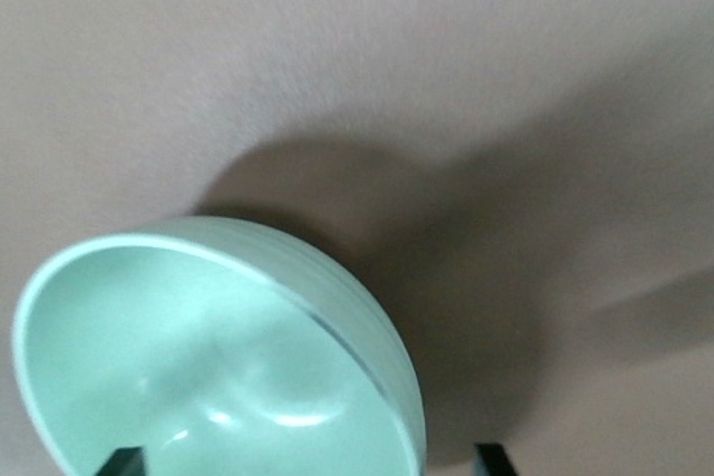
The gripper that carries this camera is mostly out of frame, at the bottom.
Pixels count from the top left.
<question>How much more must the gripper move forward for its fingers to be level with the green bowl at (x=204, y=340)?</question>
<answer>4.9 cm</answer>
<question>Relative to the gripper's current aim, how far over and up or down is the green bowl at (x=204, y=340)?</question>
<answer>left 4.0 cm; up 1.8 cm</answer>
